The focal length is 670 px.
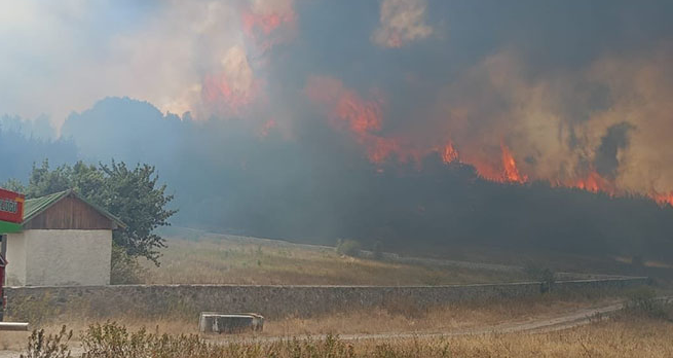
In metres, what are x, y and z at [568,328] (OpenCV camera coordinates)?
(9.53, 6.17, 28.64)

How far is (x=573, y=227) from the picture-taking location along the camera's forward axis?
76.4 metres

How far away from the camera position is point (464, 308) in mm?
35734

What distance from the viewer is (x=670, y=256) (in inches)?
2952

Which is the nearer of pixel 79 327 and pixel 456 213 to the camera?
pixel 79 327

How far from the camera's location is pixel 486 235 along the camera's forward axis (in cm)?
7348

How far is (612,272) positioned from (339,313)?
51.7 metres

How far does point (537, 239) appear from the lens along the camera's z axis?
7380 cm

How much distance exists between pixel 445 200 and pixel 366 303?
157 feet

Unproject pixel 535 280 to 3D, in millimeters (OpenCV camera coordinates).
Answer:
(15840, 8088, 55215)

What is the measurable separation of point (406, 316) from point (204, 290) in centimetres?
970

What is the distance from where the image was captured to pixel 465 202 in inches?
3040

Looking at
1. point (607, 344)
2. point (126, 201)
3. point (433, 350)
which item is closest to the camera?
point (433, 350)

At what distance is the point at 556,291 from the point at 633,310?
27.3ft

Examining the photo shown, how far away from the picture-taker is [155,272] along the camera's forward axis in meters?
39.8

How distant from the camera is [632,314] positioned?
124ft

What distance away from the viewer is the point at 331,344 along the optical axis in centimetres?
1192

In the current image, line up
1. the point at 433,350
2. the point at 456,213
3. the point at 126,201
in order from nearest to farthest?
the point at 433,350, the point at 126,201, the point at 456,213

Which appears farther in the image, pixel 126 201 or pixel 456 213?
pixel 456 213

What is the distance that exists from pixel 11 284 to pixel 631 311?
106 feet

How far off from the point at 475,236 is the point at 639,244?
64.6 feet

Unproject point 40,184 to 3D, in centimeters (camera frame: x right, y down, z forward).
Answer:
(-1877, 37, 4125)

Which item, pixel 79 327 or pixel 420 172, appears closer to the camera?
pixel 79 327
